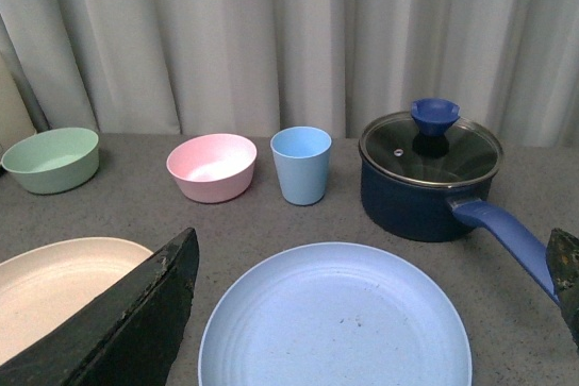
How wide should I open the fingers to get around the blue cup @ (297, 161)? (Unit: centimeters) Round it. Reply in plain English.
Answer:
The estimated width of the blue cup @ (297, 161) is 7 cm.
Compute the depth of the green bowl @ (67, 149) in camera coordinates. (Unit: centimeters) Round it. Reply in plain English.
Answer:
The camera sees the green bowl @ (67, 149) at a depth of 65 cm.
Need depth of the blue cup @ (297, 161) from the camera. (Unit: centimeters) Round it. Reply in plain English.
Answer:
Looking through the camera, the blue cup @ (297, 161) is about 51 cm away.
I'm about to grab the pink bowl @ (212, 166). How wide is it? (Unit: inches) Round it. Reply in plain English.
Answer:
The width of the pink bowl @ (212, 166) is 4 in.
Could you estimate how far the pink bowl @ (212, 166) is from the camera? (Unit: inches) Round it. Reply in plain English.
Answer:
In camera coordinates, the pink bowl @ (212, 166) has a depth of 25 in.
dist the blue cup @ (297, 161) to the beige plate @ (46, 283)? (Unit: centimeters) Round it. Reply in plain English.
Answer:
Measured point to point, the blue cup @ (297, 161) and the beige plate @ (46, 283) are 29 cm apart.
